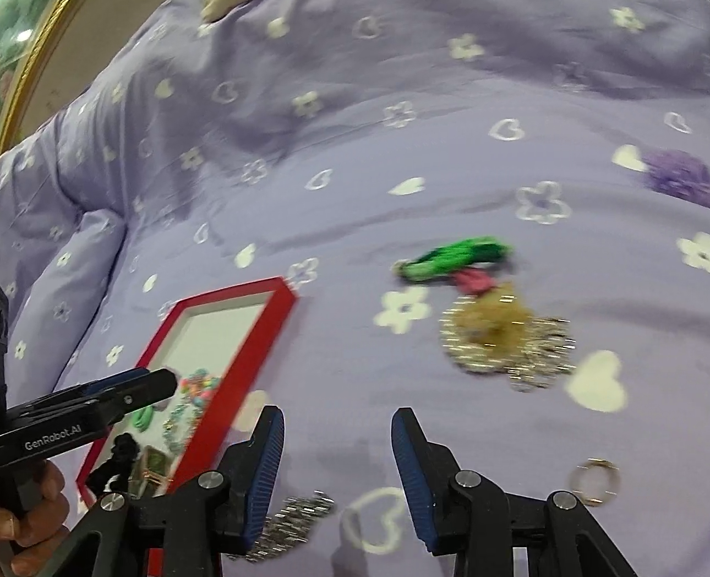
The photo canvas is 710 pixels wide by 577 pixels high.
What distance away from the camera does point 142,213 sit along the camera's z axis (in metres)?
0.650

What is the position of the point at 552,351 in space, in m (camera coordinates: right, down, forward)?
(0.115, 0.033, 0.170)

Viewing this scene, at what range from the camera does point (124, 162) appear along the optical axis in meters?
0.580

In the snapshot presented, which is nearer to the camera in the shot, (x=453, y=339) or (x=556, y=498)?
(x=556, y=498)

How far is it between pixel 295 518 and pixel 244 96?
1.820 feet

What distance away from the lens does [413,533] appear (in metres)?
0.133

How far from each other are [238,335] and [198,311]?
12.1 cm

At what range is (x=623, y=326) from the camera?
15.5 cm

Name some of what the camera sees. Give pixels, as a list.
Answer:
- gold ring [595,481]
- green hair tie [457,257]
- silver chain [292,523]
- purple scrunchie [680,175]

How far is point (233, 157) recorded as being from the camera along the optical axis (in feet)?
1.702

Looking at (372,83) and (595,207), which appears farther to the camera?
(372,83)

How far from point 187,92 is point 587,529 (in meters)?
0.666

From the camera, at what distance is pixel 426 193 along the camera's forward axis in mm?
319

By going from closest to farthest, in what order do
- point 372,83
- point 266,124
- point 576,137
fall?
point 576,137, point 372,83, point 266,124

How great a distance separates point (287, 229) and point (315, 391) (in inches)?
9.69

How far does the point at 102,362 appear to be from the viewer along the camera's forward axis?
462mm

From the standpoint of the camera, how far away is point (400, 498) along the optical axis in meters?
0.151

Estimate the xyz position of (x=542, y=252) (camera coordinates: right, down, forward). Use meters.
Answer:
(0.136, -0.029, 0.220)
